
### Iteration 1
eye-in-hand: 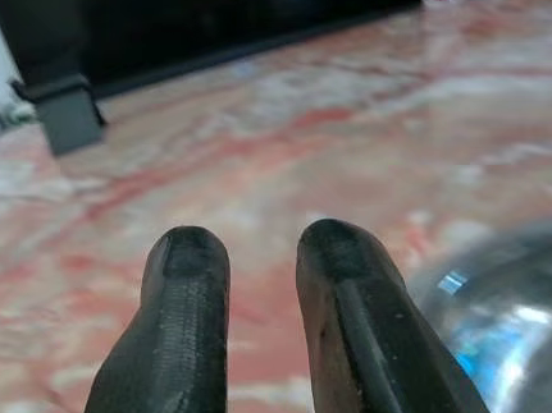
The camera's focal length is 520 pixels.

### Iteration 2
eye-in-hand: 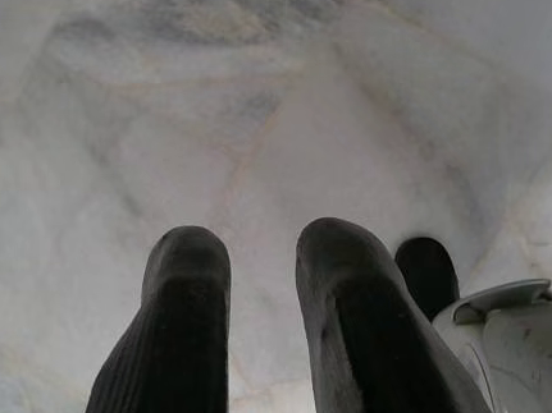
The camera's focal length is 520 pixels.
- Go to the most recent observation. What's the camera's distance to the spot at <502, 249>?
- Along the camera's viewing axis, the spot at <502, 249> is 653 mm out.
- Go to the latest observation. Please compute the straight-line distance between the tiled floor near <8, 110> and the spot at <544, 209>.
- The actual distance between the tiled floor near <8, 110> and the spot at <544, 209> is close to 707 mm.
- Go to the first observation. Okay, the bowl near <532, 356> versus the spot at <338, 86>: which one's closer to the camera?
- Between the bowl near <532, 356> and the spot at <338, 86>, the one that comes first in depth is the bowl near <532, 356>.
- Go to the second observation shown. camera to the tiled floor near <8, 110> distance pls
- The tiled floor near <8, 110> lies at roughly 700 mm from the camera.
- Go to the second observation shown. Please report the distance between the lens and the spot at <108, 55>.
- The estimated depth of the spot at <108, 55> from the camera is 693 mm.
